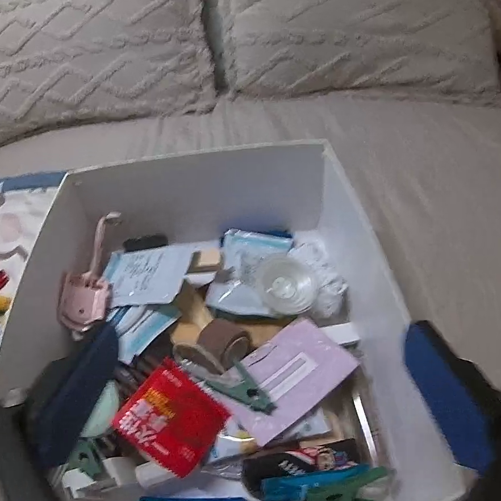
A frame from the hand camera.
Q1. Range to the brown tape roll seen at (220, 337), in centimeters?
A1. I'd estimate 24.9 centimeters.

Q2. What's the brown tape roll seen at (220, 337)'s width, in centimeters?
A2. The brown tape roll seen at (220, 337): about 3.7 centimeters.

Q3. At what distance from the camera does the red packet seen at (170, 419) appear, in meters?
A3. Approximately 0.199 meters.

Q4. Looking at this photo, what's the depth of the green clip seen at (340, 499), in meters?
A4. It's roughly 0.156 meters from the lens.

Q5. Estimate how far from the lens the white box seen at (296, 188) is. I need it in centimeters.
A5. Depth: 35.5 centimeters.

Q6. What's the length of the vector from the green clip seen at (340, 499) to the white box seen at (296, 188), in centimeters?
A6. Roughly 28.0 centimeters.

